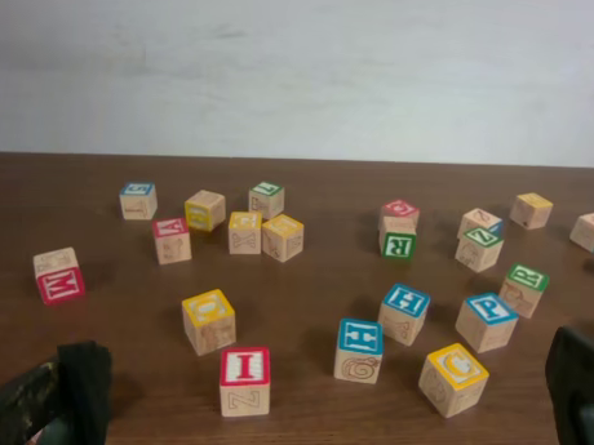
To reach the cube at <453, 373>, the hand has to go right.
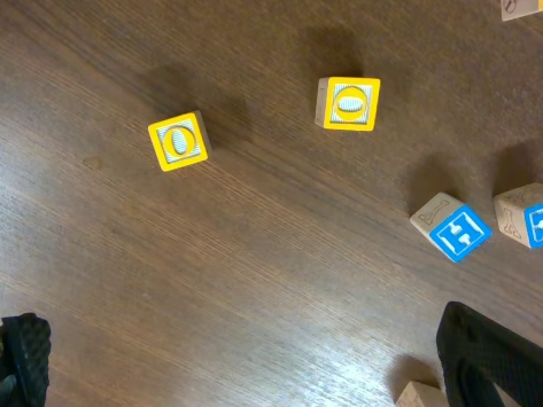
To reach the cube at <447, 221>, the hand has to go right.
